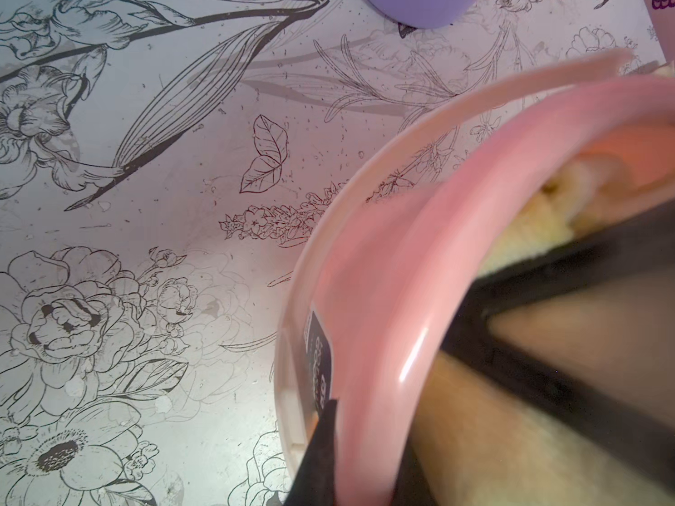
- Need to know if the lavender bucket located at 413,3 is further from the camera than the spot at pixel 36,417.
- Yes.
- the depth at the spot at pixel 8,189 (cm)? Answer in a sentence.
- Relative to the camera, the spot at pixel 8,189 sits at a depth of 22.8 cm.
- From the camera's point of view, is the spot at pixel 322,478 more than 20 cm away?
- No.
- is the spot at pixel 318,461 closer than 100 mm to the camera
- Yes.
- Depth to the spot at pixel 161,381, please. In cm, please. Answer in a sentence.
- The estimated depth of the spot at pixel 161,381 from the camera is 24.0 cm.
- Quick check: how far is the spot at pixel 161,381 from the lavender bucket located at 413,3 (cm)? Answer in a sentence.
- Measured point to point, the spot at pixel 161,381 and the lavender bucket located at 413,3 are 36.4 cm apart.
